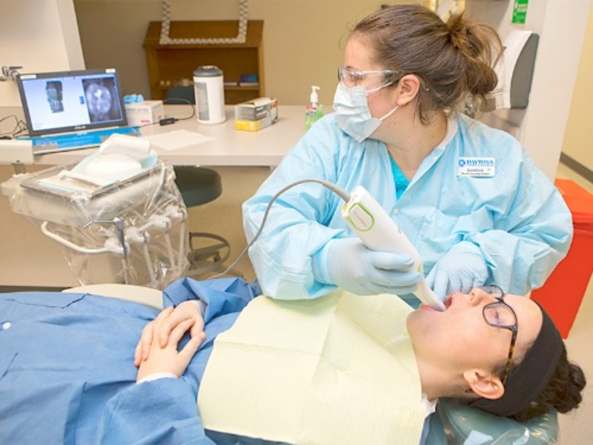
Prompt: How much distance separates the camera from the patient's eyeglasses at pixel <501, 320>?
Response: Its depth is about 4.1 feet.

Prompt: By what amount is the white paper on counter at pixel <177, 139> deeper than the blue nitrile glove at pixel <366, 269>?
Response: Roughly 3.0 feet farther from the camera.

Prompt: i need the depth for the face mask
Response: Maybe 4.6 feet.

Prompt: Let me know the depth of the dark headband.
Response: I'd say 4.0 feet.

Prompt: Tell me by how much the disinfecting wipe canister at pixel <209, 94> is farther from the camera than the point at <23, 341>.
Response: 3.2 feet.

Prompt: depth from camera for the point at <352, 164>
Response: That's 4.8 feet.

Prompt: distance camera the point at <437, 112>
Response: Roughly 4.7 feet.

